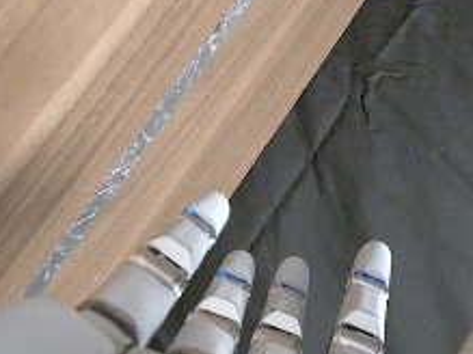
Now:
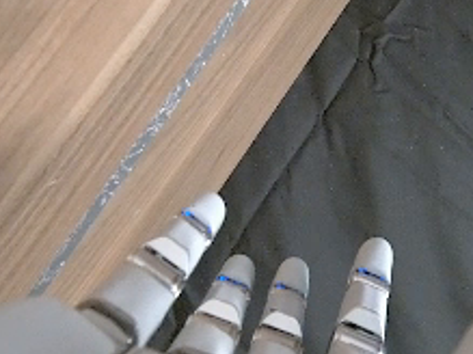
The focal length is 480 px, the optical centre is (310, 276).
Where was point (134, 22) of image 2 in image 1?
[66, 76]
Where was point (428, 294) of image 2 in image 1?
[428, 345]
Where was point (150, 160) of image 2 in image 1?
[108, 220]
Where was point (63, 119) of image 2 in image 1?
out of view
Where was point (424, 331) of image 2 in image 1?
out of view
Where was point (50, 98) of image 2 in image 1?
out of view
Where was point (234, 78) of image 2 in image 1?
[208, 125]
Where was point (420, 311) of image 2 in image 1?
out of view
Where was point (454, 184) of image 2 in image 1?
[453, 226]
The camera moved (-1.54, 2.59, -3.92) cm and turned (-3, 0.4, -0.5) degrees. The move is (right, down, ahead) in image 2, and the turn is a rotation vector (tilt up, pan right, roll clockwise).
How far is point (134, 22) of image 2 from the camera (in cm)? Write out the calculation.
In image 1: (66, 76)
Lens distortion: small, but non-square pixels can throw off triangulation
Estimated depth ≈ 22.7 cm
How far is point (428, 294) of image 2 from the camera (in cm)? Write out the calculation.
In image 1: (428, 345)
Lens distortion: small, but non-square pixels can throw off triangulation
Estimated depth ≈ 60.9 cm
